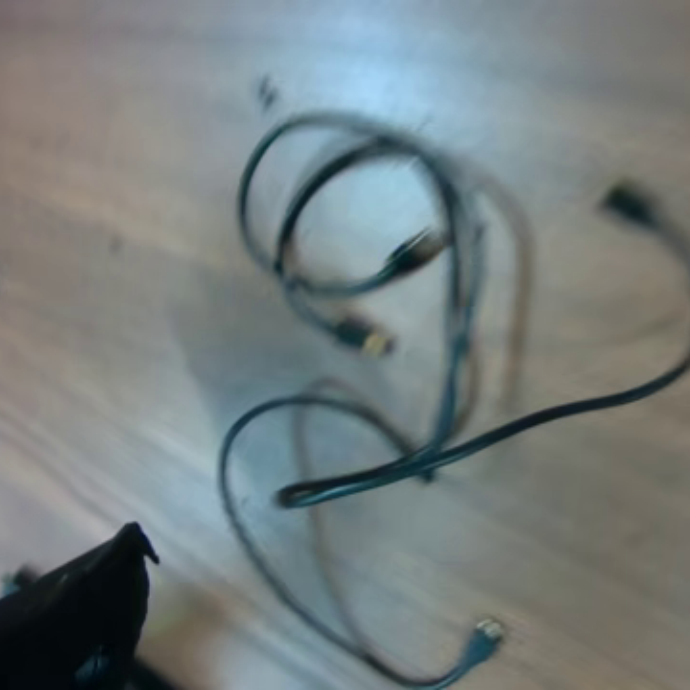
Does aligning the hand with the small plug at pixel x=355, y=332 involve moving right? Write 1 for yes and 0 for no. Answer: 0
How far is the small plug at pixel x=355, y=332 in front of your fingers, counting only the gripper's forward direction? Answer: 0.281 meters
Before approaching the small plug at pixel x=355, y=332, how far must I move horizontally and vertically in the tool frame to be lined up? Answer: left by 0.050 meters / down by 0.083 meters
